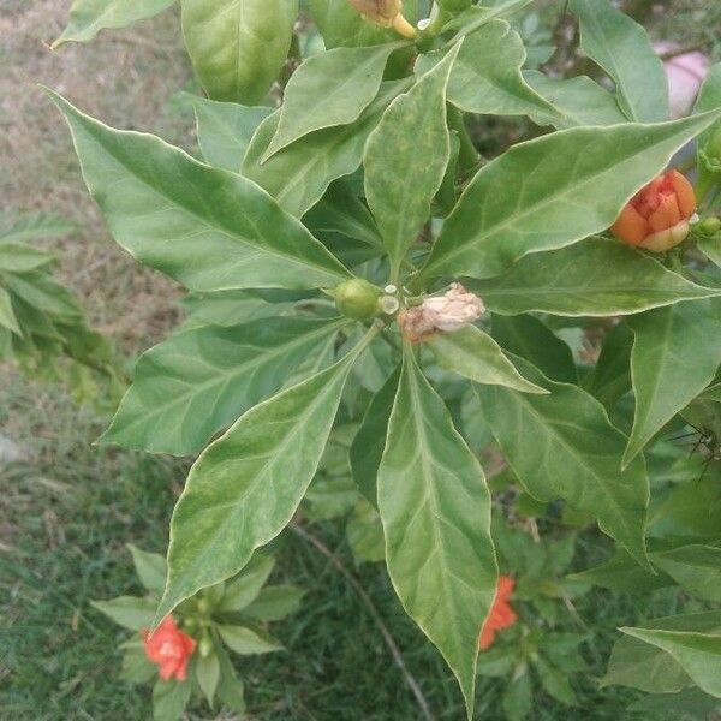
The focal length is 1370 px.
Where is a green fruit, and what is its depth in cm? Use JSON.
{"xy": [357, 299], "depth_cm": 47.6}
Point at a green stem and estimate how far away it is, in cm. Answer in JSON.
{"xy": [465, 141], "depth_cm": 54.5}
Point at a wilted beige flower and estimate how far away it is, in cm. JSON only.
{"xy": [440, 314], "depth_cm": 44.2}
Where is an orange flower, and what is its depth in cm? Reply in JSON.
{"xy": [657, 214], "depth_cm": 45.8}
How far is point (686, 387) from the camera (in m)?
0.46
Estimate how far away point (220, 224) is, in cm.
48.9
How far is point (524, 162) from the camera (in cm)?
46.0
